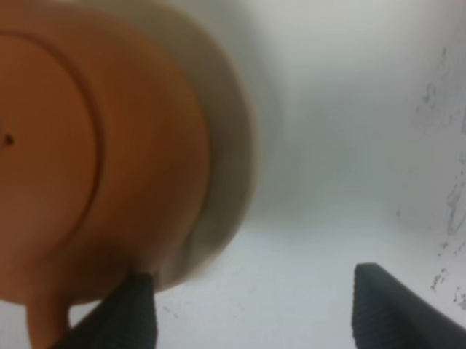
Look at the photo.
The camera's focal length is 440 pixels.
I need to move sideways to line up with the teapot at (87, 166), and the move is 3.6 centimetres to the left.
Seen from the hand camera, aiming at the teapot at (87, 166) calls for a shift up.
